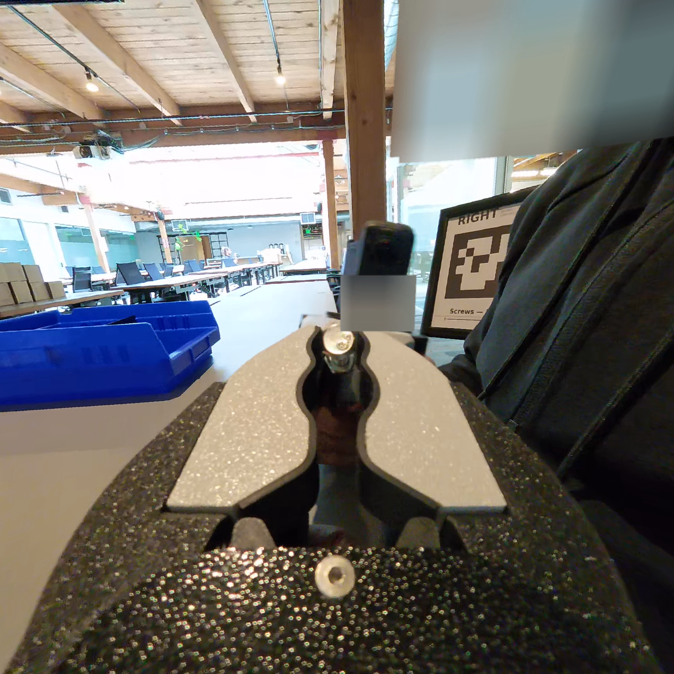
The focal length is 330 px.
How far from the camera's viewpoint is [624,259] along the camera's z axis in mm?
167

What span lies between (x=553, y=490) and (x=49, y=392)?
57.2 cm

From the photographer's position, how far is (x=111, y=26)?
3.775 m

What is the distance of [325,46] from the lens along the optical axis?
3.919 m

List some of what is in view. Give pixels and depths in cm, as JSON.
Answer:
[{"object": "blue bin", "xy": [77, 350], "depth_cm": 41.5}, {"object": "grey table", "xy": [35, 472], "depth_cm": 28.6}]

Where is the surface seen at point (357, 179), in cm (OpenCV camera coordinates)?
(10.2, -77.3, 168.0)

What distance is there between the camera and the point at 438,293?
787 mm

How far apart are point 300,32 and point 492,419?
5365 mm

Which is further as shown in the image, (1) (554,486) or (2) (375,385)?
(2) (375,385)

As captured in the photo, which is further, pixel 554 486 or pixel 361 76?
pixel 361 76

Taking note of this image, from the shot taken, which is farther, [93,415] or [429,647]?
[93,415]

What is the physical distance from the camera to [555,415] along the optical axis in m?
0.167

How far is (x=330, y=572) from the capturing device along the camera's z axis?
49 mm

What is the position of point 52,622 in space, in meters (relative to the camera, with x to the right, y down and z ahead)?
(-0.042, 0.042, 0.045)

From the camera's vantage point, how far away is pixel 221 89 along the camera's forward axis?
17.143ft

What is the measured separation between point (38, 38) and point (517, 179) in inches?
214.25

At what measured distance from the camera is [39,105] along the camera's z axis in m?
5.066

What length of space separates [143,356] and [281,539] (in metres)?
0.332
